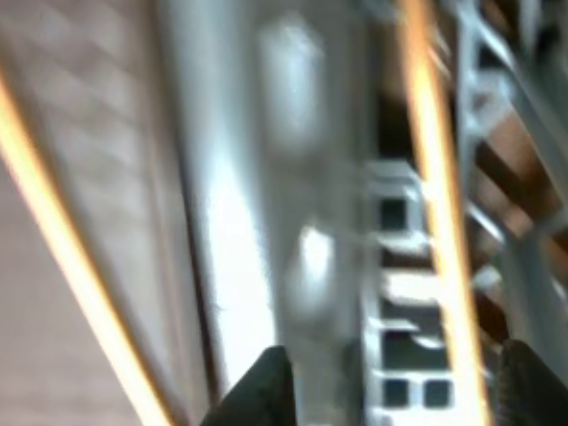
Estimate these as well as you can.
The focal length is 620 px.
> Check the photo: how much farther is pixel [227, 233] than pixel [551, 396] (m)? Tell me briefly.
Approximately 0.14 metres.
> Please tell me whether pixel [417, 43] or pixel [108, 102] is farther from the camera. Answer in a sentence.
Pixel [108, 102] is further.
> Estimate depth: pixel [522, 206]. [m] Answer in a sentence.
The depth is 0.18 metres.
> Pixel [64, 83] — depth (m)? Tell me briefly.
Looks like 0.20 metres.
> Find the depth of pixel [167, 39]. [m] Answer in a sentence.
That's 0.19 metres.
